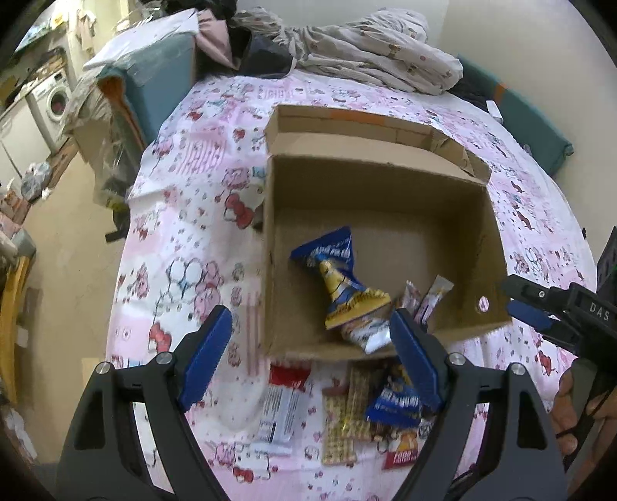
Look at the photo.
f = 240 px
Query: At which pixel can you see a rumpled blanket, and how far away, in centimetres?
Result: x=366, y=50, 68 centimetres
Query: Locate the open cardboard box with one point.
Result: x=366, y=185
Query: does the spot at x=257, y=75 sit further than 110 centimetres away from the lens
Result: No.
